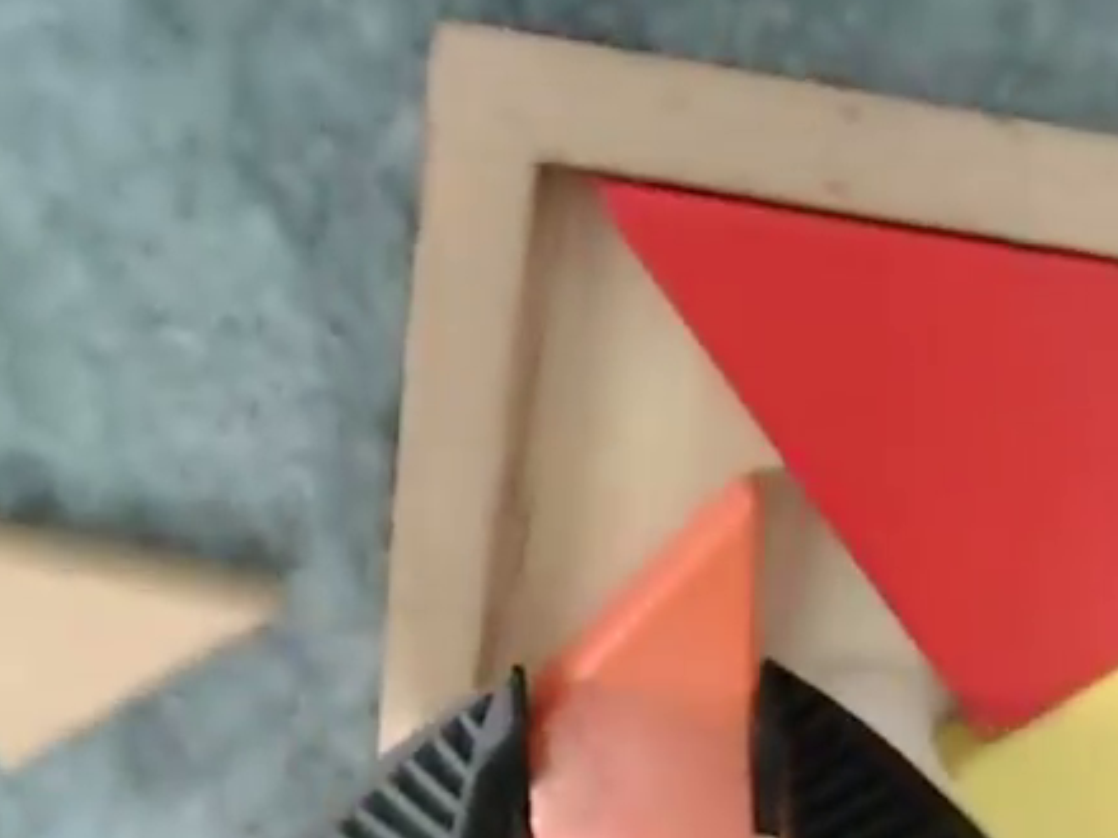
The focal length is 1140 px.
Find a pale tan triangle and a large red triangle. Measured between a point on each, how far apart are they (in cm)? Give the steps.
Pale tan triangle: at (26, 633), depth ≈ 11.9 cm
Large red triangle: at (1068, 445), depth ≈ 11.4 cm
Gap in the image plane ≈ 10.8 cm
Depth gap = 11.9 - 11.4 = 0.5 cm
Total distance = √(gap in the image plane² + depth gap²) = √(10.8² + 0.5²) = 10.8 cm
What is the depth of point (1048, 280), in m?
0.108
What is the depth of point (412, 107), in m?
0.108
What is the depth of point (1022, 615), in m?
0.121
